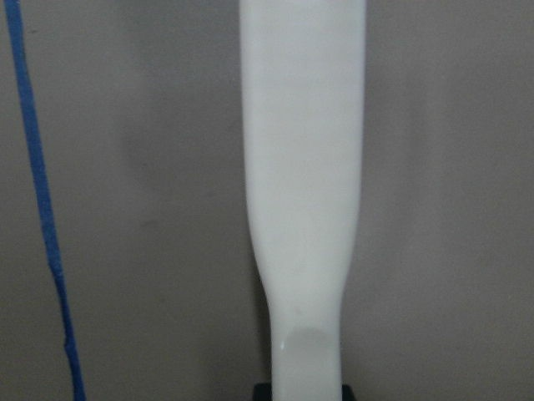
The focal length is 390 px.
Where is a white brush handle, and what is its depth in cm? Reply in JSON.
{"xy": [303, 46], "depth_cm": 13.5}
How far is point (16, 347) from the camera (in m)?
0.287
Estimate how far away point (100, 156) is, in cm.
26.3
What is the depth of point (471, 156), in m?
0.263
